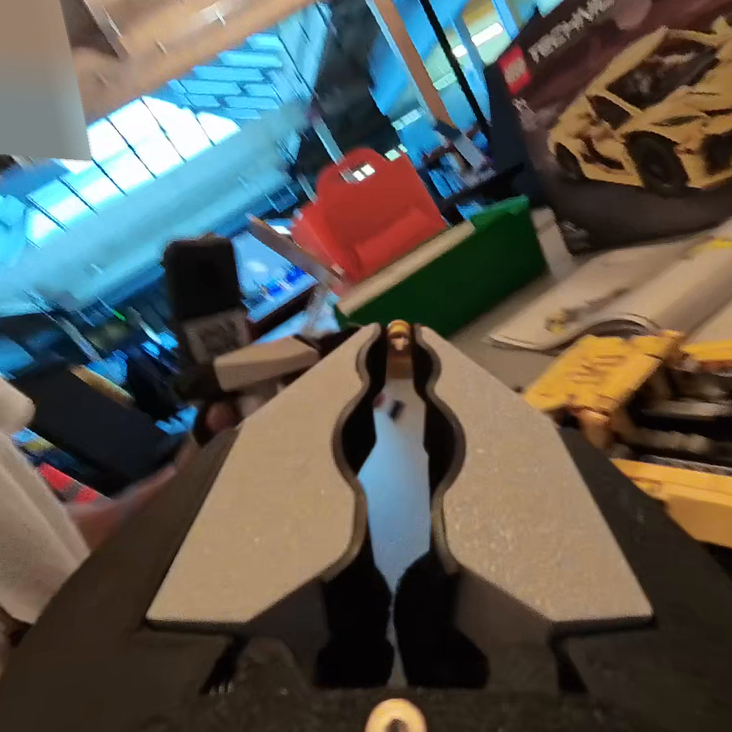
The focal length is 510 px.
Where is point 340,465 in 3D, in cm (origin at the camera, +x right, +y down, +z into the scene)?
(-0.4, 1.7, 8.7)

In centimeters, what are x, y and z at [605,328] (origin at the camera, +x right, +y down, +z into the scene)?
(17.8, -2.7, 36.1)

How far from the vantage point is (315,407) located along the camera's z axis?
0.102 meters

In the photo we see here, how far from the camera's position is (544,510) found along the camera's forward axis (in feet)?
0.248

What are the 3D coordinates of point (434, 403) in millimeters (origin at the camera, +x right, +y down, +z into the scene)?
(15, 8, 102)

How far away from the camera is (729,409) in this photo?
0.192m

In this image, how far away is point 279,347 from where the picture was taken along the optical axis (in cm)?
21.8

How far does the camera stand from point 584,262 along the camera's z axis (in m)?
0.623

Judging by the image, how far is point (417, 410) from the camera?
508 mm

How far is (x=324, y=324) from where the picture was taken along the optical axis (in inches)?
53.36

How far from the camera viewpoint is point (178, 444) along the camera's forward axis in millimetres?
1056

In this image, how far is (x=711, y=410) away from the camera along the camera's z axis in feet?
0.644

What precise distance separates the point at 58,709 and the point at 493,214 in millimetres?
785
